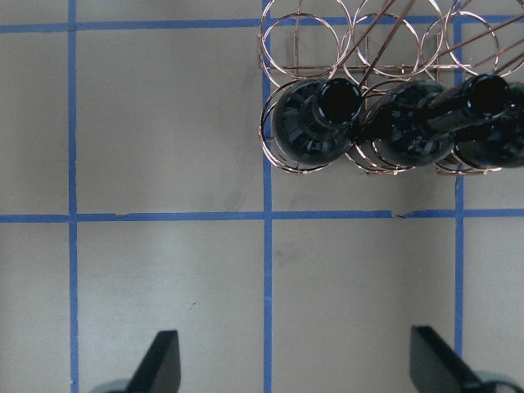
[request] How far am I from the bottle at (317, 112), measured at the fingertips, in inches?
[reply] 4.8 in
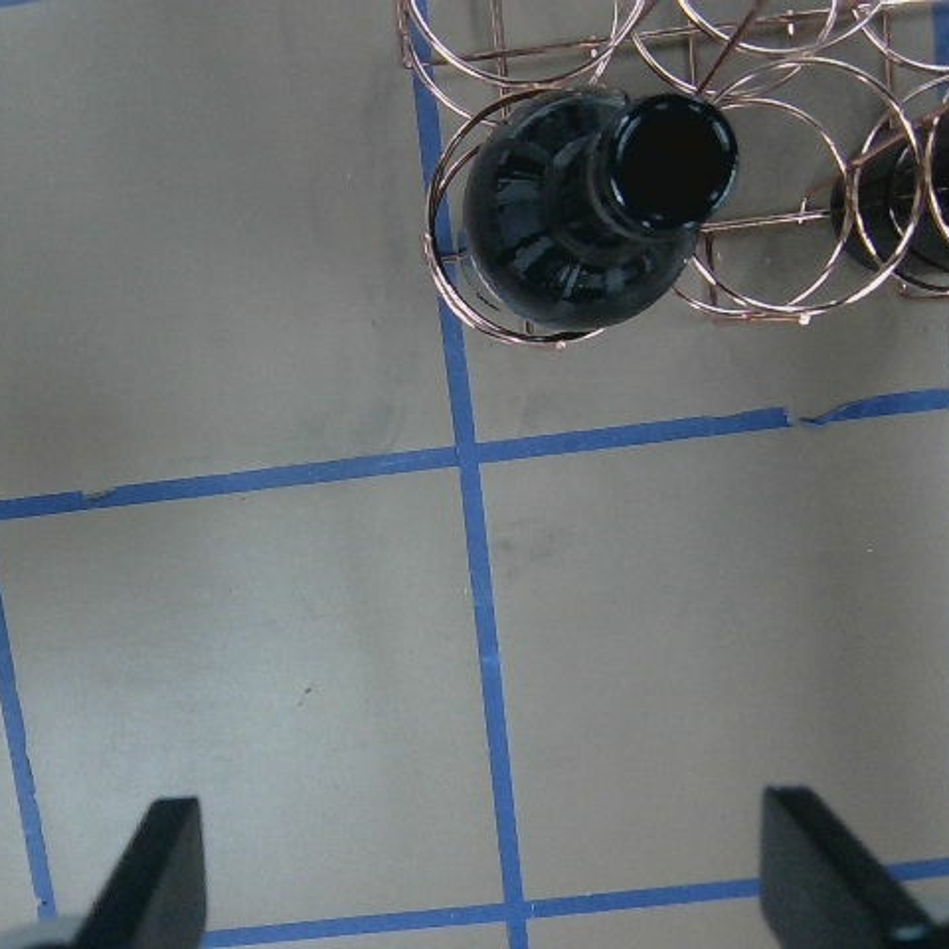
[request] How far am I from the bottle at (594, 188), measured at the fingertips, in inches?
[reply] 4.9 in
